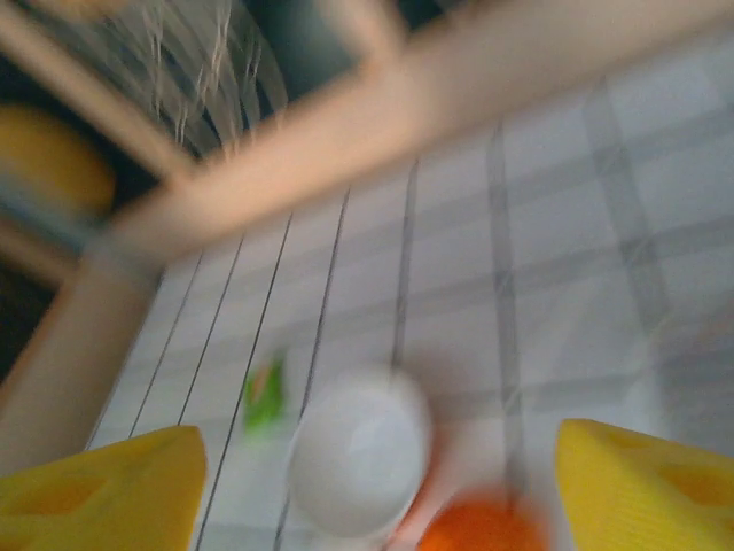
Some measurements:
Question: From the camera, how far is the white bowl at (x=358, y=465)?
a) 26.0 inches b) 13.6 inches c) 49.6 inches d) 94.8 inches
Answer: b

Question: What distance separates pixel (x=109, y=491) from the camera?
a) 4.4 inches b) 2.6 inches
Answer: b

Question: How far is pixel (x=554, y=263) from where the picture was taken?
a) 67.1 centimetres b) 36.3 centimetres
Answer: b

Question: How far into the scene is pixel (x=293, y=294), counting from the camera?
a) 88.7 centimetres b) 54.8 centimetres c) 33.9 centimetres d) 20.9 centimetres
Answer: b

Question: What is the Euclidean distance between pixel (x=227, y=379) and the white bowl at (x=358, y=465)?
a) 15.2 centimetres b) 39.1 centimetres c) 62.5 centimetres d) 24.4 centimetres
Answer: d

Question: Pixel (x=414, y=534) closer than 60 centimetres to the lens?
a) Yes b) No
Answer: a

